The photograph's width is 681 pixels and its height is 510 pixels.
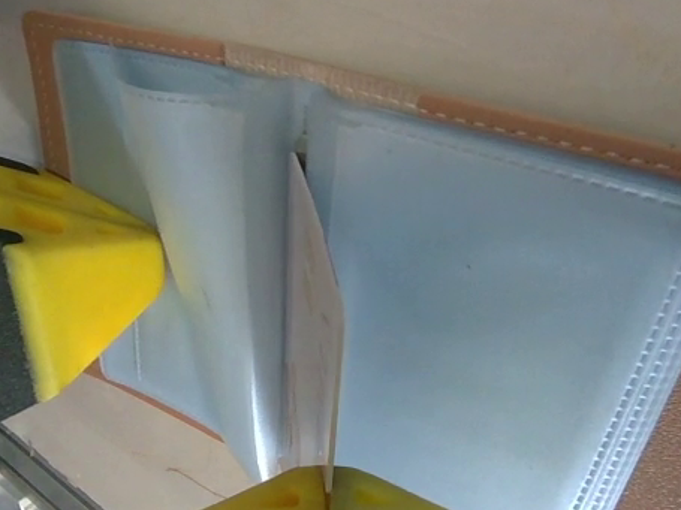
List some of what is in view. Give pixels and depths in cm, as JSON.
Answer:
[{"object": "white credit card", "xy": [315, 326], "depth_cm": 11.2}]

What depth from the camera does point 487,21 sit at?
8.5cm

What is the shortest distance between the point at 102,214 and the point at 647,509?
0.12 meters

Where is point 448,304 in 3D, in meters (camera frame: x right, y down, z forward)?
(0.018, 0.009, 0.101)

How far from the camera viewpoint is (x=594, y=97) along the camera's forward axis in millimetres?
81

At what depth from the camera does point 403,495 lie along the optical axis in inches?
3.08

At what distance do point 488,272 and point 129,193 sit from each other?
0.09 meters

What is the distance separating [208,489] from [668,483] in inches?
5.54

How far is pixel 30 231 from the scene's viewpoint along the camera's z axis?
0.367 feet

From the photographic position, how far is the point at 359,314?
0.366 feet

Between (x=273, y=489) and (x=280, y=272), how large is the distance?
0.171 feet

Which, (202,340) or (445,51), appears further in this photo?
(202,340)

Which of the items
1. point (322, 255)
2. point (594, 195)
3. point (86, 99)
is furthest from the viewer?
point (86, 99)

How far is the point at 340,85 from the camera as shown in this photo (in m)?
0.10

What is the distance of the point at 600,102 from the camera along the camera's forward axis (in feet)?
0.26

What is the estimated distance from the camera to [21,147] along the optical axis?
0.17 metres

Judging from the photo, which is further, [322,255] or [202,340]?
[202,340]

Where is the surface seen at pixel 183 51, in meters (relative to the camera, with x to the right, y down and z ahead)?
(-0.031, -0.040, 0.118)
